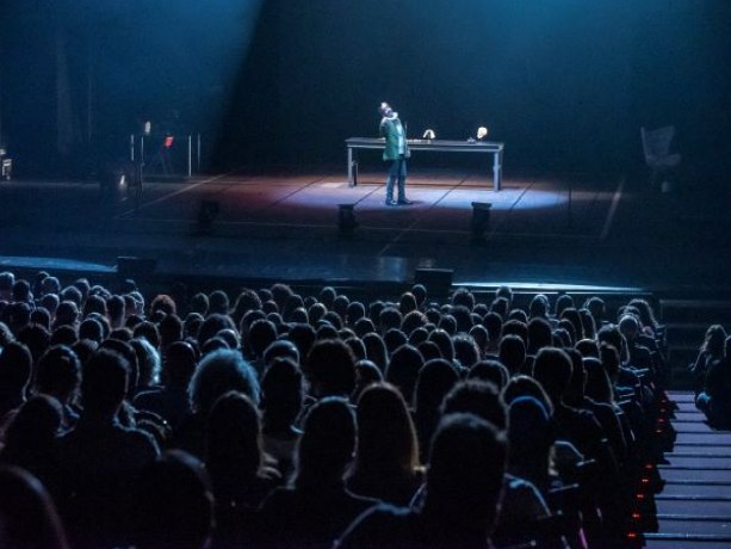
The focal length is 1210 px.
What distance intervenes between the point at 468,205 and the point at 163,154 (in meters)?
7.79

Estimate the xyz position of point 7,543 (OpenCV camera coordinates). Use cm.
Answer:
(-70, 52, 236)

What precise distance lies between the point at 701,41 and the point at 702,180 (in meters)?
3.17

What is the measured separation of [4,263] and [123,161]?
5.53m

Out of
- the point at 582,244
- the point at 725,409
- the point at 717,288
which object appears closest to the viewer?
the point at 725,409

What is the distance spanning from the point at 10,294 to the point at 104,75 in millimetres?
15648

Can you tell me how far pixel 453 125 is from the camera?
2574 centimetres

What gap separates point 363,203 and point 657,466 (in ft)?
39.4

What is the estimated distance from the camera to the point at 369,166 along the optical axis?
25.3 metres

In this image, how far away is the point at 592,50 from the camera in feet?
81.2

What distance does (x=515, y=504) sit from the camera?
146 inches

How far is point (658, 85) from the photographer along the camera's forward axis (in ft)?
78.3

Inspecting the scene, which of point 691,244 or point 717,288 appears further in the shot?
point 691,244

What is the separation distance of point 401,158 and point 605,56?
8.18 m

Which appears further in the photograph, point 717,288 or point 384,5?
point 384,5

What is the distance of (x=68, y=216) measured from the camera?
17.7 m

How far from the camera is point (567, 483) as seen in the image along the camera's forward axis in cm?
465

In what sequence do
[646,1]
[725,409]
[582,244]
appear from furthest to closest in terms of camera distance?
[646,1], [582,244], [725,409]

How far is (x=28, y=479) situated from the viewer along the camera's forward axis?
7.79 feet

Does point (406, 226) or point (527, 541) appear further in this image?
point (406, 226)

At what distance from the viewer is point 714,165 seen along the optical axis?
22.8 meters

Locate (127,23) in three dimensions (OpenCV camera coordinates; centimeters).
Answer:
(-490, -516, 2490)

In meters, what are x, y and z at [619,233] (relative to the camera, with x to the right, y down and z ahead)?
(3.48, -0.56, 16.62)
